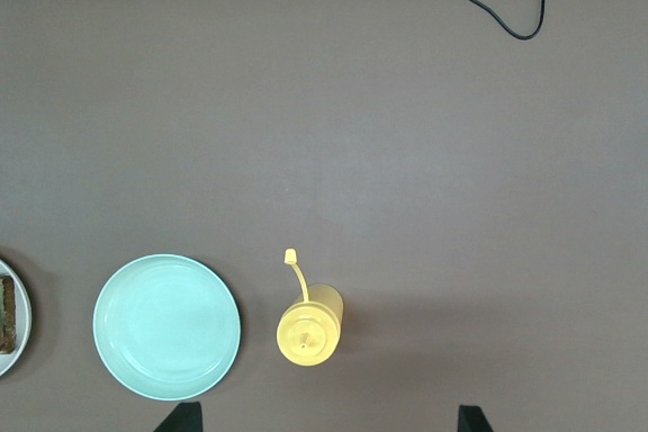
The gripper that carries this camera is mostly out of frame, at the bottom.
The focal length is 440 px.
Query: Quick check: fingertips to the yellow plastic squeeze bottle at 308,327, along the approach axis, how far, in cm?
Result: 25.7 centimetres
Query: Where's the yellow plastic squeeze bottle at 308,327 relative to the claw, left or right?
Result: Left
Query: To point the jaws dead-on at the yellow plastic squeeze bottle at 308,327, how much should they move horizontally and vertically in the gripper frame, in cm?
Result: 3.9 centimetres to the left and 3.9 centimetres down
